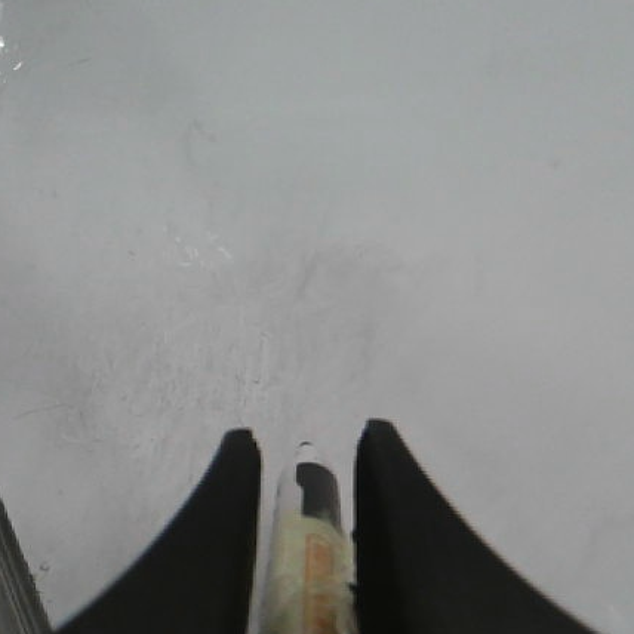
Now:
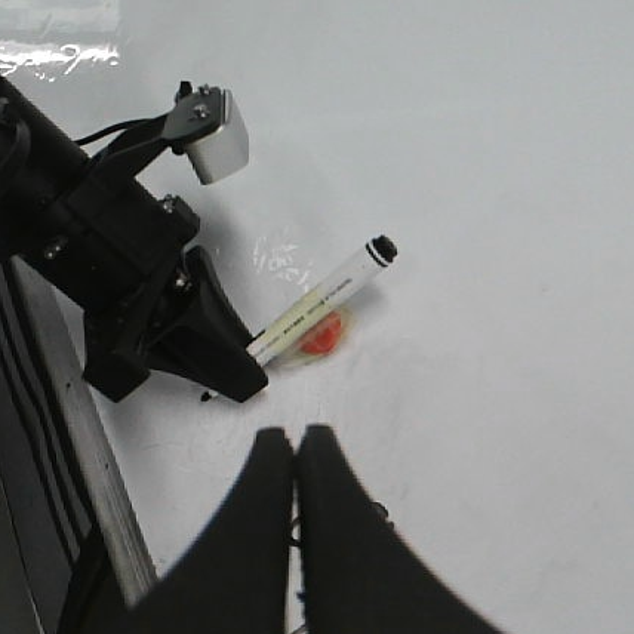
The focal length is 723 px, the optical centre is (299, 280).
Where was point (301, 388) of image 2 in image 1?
[235, 318]
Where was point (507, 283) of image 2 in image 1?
[503, 163]
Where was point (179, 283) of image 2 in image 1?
moved
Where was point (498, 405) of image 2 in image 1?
[505, 316]
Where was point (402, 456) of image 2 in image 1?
[378, 395]
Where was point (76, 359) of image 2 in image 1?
out of view
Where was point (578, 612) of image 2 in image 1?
out of view
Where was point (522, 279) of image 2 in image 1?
[523, 156]
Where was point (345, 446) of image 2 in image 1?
[299, 388]
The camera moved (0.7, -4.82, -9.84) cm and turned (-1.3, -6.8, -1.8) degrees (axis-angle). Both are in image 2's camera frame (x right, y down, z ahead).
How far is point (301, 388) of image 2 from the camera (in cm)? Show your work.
In image 1: (235, 318)
Lens distortion: small
With the camera's turn undone = (235, 318) rotated by (1.3, 6.8, 1.8) degrees = (320, 301)
Parallax in y = 301 - 388 = -87 px
Pixels from centre = 301 - 280 = 21 px
Depth = (focal length · move down - pixels from centre · move ahead) / parallax = (723 · (-4.82) - 21 · (-9.84)) / (-87) = (-3484.86 - (-206.64)) / (-87) = -3278.22 / (-87) = 37.7 cm
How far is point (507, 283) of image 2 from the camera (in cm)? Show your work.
In image 1: (503, 163)
Lens distortion: small
With the camera's turn undone = (503, 163) rotated by (1.3, 6.8, 1.8) degrees = (604, 149)
Parallax in y = 149 - 283 = -134 px
Pixels from centre = 149 - 280 = -131 px
Depth = (focal length · move down - pixels from centre · move ahead) / parallax = (723 · (-4.82) - (-131) · (-9.84)) / (-134) = (-3484.86 - 1289.04) / (-134) = -4773.9 / (-134) = 35.6 cm
